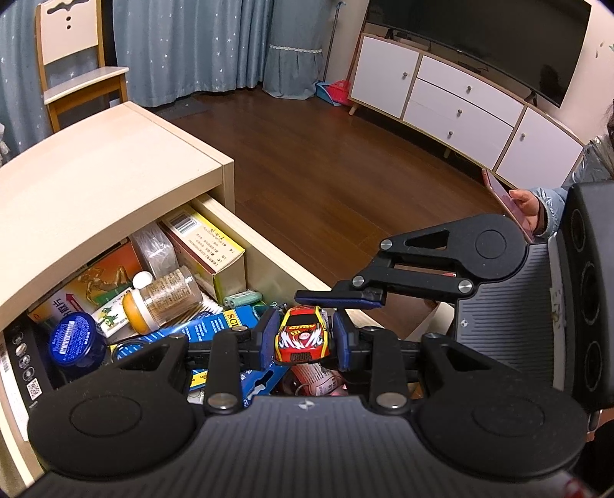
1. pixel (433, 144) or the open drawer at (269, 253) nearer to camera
the open drawer at (269, 253)
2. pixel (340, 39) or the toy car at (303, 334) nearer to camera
the toy car at (303, 334)
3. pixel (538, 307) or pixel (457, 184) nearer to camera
pixel (538, 307)
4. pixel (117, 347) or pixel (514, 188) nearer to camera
pixel (117, 347)
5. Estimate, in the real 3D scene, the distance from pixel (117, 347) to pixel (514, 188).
169 centimetres
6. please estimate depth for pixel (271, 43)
160 centimetres
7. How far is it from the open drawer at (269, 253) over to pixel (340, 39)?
204 centimetres
